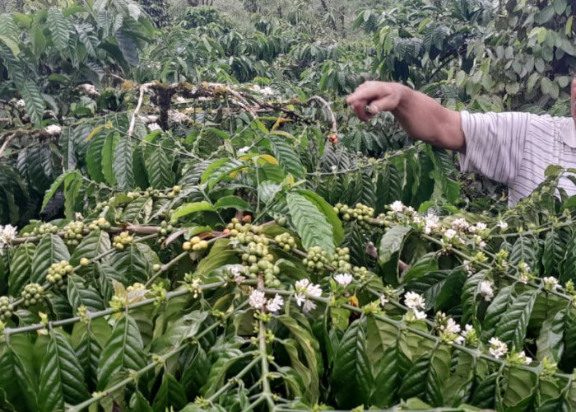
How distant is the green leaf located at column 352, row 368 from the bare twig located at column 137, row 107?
Estimated: 134.7 centimeters.
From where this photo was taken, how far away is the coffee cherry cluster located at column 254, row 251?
I'd say 152.1 centimeters.
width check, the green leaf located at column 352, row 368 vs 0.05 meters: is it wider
yes
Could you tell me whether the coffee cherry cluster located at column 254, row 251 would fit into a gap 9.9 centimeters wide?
yes
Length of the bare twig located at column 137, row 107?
19.1 centimeters end to end.
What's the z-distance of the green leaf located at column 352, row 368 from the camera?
It's 141.0 centimeters away.
